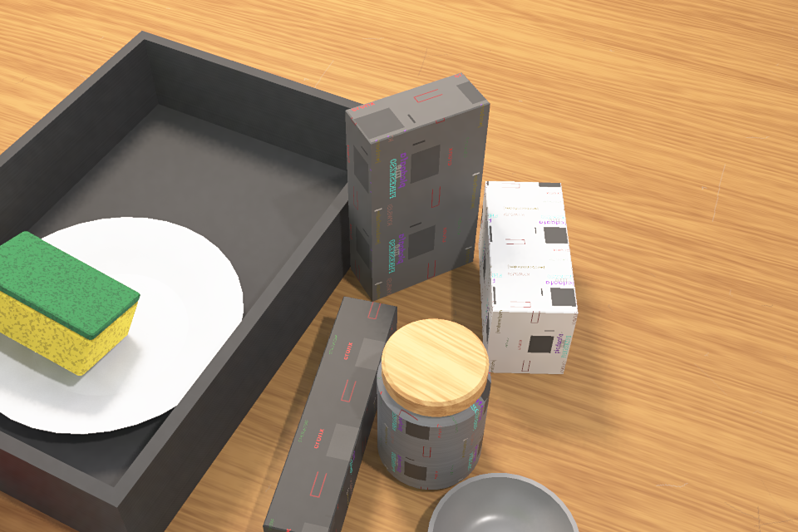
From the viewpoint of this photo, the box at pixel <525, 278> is sixty-eight centimetres away.
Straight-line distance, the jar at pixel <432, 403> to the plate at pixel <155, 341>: twenty-five centimetres.
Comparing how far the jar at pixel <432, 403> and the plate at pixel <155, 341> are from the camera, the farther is the plate.
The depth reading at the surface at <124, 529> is fifty-eight centimetres.
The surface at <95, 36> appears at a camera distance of ninety-seven centimetres.
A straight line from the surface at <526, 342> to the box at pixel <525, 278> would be five centimetres long.
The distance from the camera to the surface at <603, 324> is seventy-four centimetres.
